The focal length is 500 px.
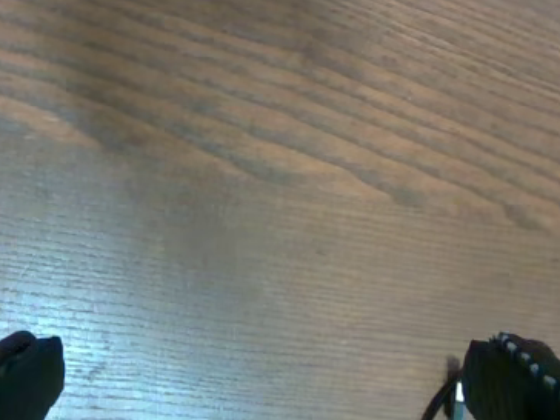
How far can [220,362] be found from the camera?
0.873 ft

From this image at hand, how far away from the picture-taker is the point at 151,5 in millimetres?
236

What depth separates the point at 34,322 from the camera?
23.5cm

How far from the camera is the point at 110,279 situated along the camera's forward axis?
0.244m

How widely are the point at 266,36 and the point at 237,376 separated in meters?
0.180

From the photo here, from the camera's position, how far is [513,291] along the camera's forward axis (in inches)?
12.67

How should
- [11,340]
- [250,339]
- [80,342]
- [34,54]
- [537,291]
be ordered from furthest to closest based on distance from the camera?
[537,291]
[250,339]
[80,342]
[34,54]
[11,340]

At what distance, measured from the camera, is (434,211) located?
298mm

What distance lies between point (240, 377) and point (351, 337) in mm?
67

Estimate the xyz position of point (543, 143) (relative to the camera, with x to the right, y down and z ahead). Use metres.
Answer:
(0.167, -0.042, 0.319)

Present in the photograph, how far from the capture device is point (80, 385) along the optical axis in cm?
24.5

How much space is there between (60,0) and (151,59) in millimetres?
48

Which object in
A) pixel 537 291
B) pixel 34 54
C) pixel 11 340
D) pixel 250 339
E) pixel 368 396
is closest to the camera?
pixel 11 340

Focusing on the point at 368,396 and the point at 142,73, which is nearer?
the point at 142,73

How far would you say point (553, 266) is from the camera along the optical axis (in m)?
0.330

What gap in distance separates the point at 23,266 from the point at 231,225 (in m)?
0.101

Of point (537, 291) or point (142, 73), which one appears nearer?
point (142, 73)

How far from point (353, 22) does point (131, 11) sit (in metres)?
0.117

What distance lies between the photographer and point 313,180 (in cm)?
27.2

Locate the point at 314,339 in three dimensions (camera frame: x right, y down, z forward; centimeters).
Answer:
(1.9, 7.2, 28.2)

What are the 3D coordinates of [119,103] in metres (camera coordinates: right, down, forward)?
(-0.078, -0.051, 0.237)

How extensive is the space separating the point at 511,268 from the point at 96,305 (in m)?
0.248

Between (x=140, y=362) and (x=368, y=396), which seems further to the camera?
(x=368, y=396)
